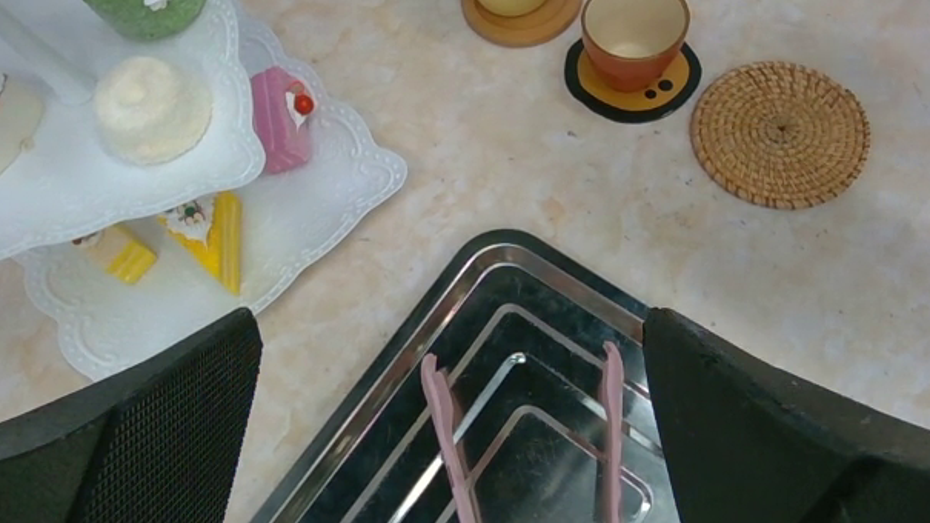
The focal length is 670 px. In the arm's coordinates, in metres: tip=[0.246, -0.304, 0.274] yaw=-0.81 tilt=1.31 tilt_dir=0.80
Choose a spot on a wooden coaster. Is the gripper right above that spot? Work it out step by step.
Wooden coaster: at (781, 125)
Going straight down, the gripper lands at: (523, 462)
Error right in the image ≈ 0.176 m
Error up in the image ≈ 0.202 m
Image right, in the arm's axes = (cos(yaw), sin(yaw)) = (cos(-0.81), sin(-0.81)) = (0.689, -0.724)
Image up, in the arm's axes = (-sin(yaw), cos(yaw)) = (0.724, 0.689)
Move = error right × image right + error up × image up = 0.176 × (0.689, -0.724) + 0.202 × (0.724, 0.689) = (0.268, 0.012) m
Goal = tip + move = (0.246, -0.304) + (0.268, 0.012) = (0.514, -0.292) m
Length of the move = √(0.268² + 0.012²) = 0.268 m
Lined up (within 0.02 m)? 0.268 ≥ 0.02, so no
